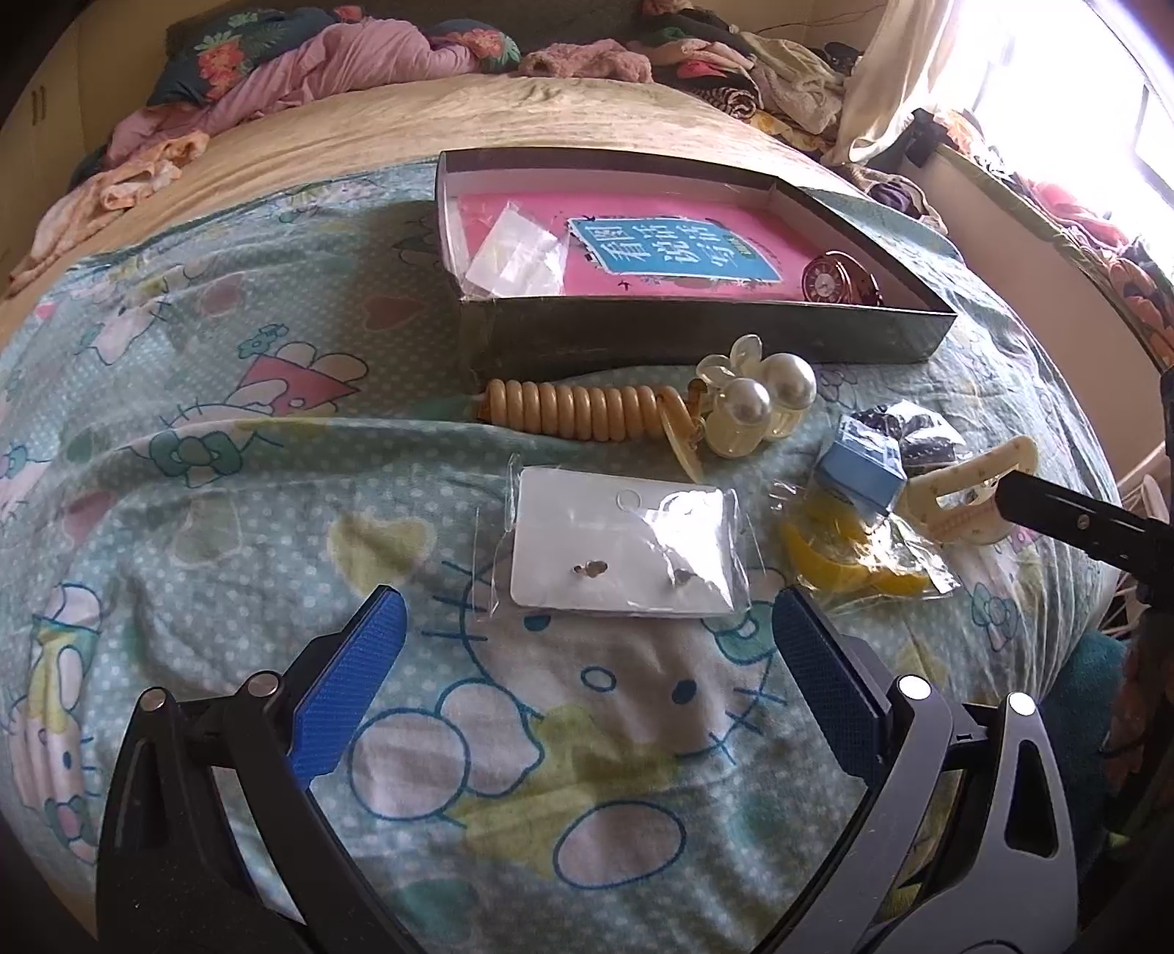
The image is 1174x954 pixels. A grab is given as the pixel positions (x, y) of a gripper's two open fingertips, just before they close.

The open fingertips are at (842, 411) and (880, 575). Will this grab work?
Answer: Yes

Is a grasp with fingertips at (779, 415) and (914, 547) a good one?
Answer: No

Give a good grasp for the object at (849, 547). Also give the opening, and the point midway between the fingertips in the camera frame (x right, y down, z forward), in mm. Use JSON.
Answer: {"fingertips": [[784, 456], [896, 527]], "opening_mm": 54, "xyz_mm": [93, 9, 145]}

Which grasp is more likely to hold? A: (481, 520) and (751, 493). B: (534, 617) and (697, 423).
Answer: A

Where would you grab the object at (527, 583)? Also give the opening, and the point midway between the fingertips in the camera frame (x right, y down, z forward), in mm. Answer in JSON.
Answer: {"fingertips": [[583, 460], [603, 653]], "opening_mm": 59, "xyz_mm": [2, 23, 126]}

